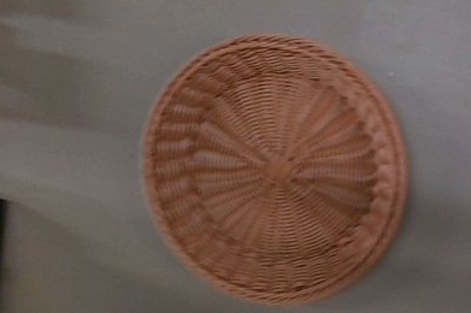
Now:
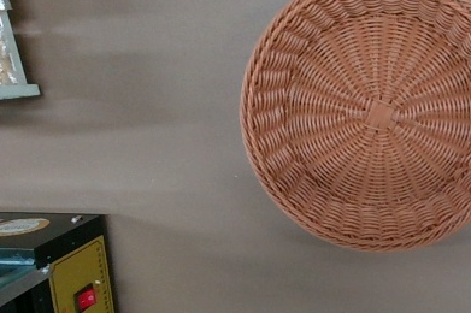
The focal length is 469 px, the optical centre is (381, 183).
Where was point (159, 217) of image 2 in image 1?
[57, 215]
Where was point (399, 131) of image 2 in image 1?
[294, 189]
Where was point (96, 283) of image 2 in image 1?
out of view
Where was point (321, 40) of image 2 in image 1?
[239, 86]
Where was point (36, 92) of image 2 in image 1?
out of view
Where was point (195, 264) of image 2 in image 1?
[81, 268]
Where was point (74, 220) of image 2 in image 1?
out of view
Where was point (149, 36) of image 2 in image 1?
[86, 46]
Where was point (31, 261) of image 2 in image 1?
out of view
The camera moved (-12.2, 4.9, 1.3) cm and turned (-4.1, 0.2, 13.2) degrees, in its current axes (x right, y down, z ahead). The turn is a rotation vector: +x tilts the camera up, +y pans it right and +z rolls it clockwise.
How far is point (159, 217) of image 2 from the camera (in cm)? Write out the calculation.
Match in image 1: (57, 215)
Lens distortion: small
Without the rotation = (57, 215) rotated by (4.1, -0.2, -13.2) degrees = (69, 255)
Parallax in x = 69 - 159 = -90 px
Pixels from centre = 69 - 381 = -312 px
Depth = (focal length * move right - pixels from centre * move ahead) / parallax = (469 * (-12.2) - (-312) * 1.3) / (-90) = (-5721.8 - (-405.6)) / (-90) = -5316.2 / (-90) = 59.1 cm
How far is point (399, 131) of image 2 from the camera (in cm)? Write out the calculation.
Match in image 1: (294, 189)
Lens distortion: small
Without the rotation = (294, 189) rotated by (4.1, -0.2, -13.2) degrees = (292, 176)
Parallax in x = 292 - 399 = -107 px
Pixels from centre = 292 - 381 = -89 px
Depth = (focal length * move right - pixels from centre * move ahead) / parallax = (469 * (-12.2) - (-89) * 1.3) / (-107) = (-5721.8 - (-115.7)) / (-107) = -5606.1 / (-107) = 52.4 cm
